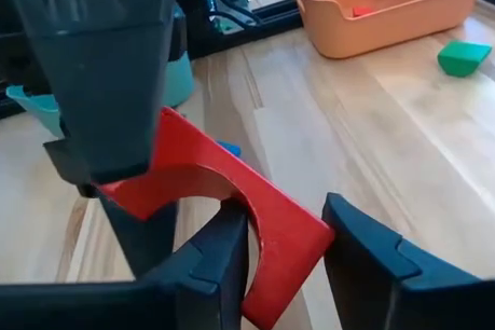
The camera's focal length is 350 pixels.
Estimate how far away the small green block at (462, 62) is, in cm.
34.0
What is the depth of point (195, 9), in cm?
47.7
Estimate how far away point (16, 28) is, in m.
0.116
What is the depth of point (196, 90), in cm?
44.6
